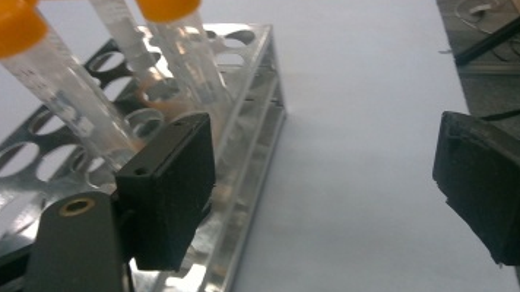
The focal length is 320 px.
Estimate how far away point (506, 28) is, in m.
1.24
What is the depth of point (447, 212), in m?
0.18
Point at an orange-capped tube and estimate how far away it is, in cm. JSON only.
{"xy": [25, 53], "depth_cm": 10.4}
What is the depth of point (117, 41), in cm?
18.6
